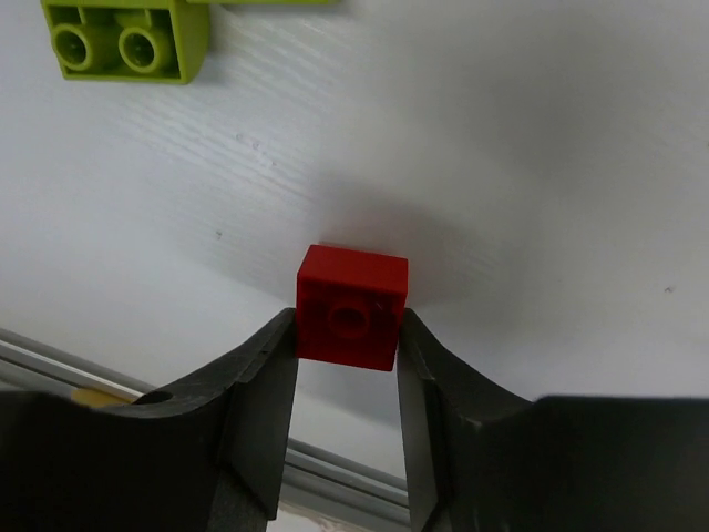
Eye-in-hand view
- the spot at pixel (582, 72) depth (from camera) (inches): 4
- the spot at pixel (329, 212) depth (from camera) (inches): 5
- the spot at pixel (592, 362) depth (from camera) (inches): 6
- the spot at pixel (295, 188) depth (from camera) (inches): 5
